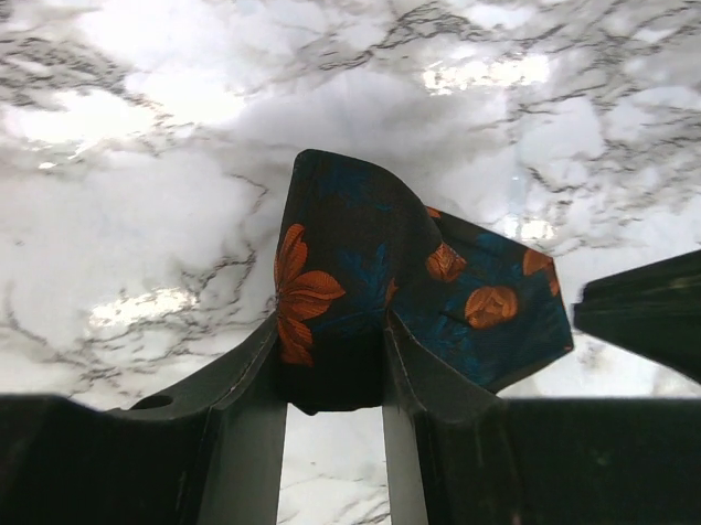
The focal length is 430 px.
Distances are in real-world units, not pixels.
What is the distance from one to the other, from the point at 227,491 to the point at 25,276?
0.464ft

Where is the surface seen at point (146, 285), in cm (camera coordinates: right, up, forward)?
(-8.2, -0.9, 17.3)

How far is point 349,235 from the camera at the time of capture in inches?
4.63

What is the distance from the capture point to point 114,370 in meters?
0.180

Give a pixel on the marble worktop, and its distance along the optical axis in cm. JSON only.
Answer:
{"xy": [141, 195], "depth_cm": 16.4}

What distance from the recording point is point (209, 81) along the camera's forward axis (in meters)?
0.158

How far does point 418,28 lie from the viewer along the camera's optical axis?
0.168 m

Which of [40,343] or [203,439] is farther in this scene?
[40,343]

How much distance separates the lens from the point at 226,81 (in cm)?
15.9

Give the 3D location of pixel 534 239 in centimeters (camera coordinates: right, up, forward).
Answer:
(8.8, 1.1, 20.5)

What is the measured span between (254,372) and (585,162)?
0.599 feet

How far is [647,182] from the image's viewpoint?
20.9 cm

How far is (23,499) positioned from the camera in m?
0.033

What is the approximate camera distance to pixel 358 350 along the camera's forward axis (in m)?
0.117

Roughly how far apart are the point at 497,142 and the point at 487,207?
29 millimetres

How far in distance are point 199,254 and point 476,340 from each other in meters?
0.125

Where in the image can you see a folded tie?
(356, 244)

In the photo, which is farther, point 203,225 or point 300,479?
point 300,479

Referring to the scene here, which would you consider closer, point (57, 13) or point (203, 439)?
point (203, 439)
